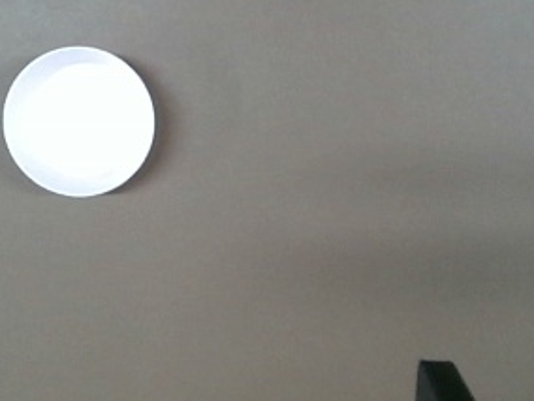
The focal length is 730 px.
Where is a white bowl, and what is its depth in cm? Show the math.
Pixel: (78, 104)
Opposite edges: (4, 122), (155, 122)
Apparent size = 155 - 4 = 151 px
Actual size ~ 12.0 cm
Depth = focal length * actual size / apparent size = 730 * 12.0 / 151 = 58.0 cm
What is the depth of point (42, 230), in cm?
62.2
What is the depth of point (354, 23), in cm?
61.9
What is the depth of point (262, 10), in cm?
61.6
